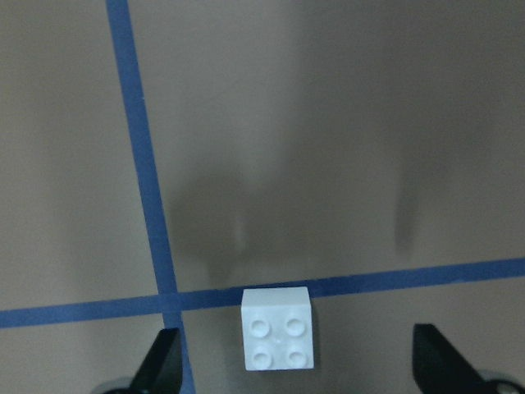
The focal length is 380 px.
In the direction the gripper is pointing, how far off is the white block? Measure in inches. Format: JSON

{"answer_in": 0.4}

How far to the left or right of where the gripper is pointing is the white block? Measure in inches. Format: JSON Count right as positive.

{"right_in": -0.3}

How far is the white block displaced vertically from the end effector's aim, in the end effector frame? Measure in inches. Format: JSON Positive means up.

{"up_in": 0.2}

